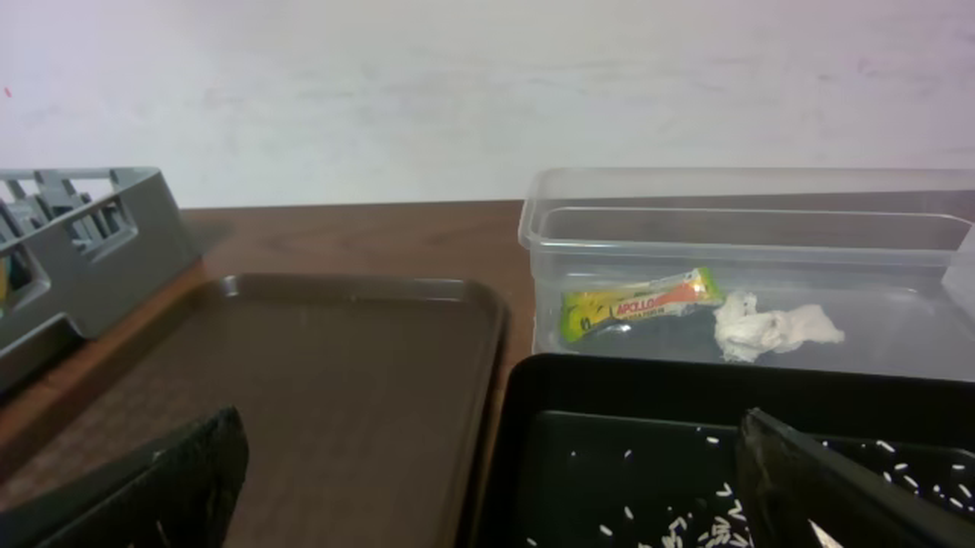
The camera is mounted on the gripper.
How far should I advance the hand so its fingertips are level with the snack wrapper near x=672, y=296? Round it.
~9 in
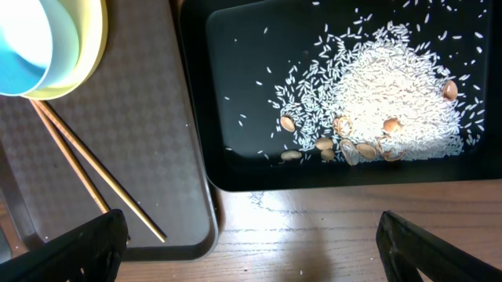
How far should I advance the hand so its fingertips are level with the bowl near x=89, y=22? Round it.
~9 in
